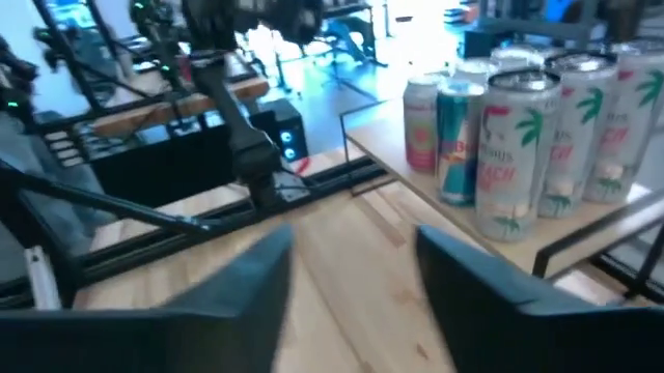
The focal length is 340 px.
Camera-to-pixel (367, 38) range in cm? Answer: 434cm
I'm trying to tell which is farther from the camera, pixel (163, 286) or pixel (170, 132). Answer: Pixel (170, 132)
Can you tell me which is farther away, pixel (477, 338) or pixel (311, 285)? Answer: Pixel (311, 285)
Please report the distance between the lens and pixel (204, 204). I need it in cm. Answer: 77cm
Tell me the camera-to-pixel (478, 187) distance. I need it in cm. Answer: 33cm
